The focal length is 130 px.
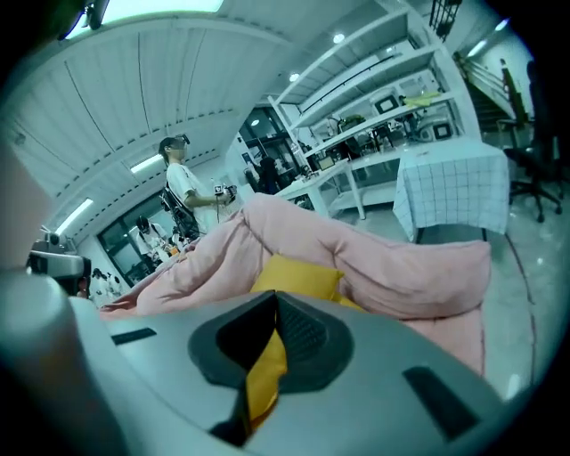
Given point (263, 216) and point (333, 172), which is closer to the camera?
point (263, 216)

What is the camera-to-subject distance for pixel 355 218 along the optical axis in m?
1.606

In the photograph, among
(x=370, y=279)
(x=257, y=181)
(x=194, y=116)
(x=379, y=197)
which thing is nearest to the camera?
(x=370, y=279)

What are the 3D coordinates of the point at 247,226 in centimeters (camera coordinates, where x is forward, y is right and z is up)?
(41.1, -9.9, 0.3)

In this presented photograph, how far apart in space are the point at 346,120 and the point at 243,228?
1898 mm

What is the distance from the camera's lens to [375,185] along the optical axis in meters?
1.687

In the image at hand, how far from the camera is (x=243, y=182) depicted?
4.199m

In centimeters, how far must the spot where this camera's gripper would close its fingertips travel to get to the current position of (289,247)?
27.6

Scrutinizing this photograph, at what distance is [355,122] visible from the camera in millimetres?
1198

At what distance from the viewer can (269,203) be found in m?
0.422

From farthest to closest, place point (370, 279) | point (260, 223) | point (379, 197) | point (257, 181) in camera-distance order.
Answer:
point (257, 181) > point (379, 197) > point (260, 223) > point (370, 279)

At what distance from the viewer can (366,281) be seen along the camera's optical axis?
0.936 feet

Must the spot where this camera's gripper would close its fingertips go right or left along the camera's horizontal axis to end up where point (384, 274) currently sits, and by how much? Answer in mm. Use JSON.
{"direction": "right", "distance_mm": 253}

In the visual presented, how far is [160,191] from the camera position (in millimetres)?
3145

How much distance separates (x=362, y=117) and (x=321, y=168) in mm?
961

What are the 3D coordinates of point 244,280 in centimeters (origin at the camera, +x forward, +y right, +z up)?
(31.6, -8.6, -13.1)

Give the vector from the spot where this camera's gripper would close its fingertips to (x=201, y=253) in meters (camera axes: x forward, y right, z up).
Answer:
(0.195, -0.183, -0.010)

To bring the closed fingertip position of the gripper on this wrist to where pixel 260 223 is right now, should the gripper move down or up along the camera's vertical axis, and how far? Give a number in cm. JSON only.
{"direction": "up", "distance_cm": 6.4}

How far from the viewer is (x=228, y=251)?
0.329m

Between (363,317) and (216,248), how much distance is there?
0.330 meters

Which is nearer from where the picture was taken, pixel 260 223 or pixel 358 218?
pixel 260 223

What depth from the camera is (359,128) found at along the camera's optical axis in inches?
41.82

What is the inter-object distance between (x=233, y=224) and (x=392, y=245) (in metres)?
0.436

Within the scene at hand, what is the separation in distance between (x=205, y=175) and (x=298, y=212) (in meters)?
4.243

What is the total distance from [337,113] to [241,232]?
2.212 metres

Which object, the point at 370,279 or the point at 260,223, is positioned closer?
the point at 370,279

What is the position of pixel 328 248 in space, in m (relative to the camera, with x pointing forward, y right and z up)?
(0.346, 0.132, -0.055)
